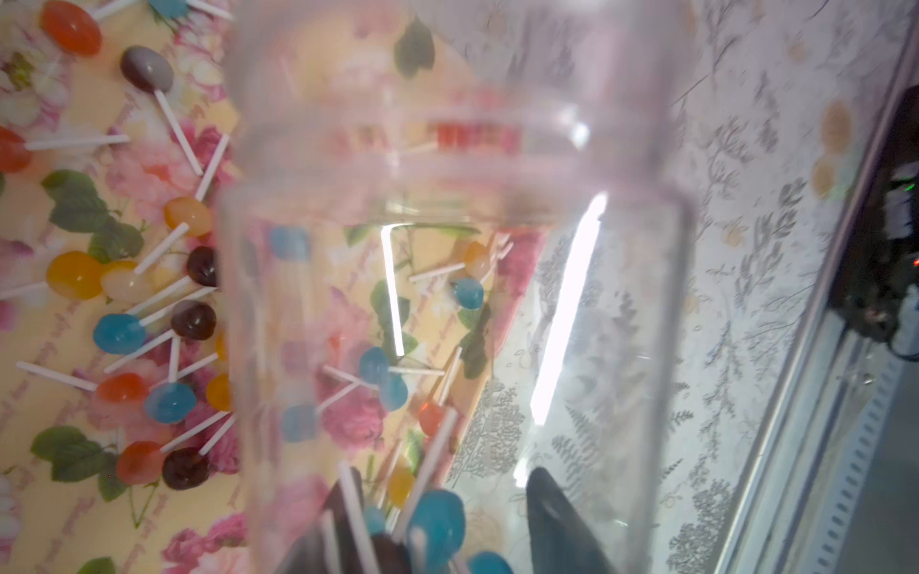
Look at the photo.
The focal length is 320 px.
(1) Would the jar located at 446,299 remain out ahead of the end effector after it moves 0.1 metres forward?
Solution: nope
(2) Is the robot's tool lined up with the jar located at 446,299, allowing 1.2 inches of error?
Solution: yep
